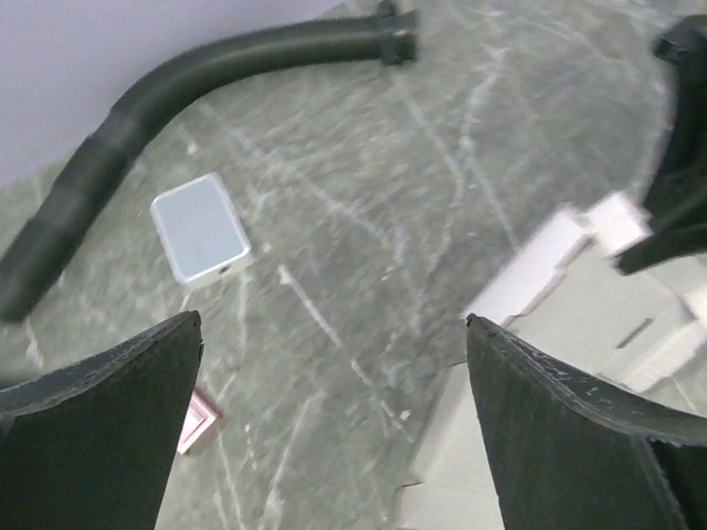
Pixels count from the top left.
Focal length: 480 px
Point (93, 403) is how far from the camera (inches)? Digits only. 3.4
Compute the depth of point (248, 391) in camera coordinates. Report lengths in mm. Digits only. 400
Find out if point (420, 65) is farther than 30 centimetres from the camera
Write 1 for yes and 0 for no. 1
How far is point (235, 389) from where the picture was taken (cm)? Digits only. 40.2
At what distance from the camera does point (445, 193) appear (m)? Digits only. 0.472
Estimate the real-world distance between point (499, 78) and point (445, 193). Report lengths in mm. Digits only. 169
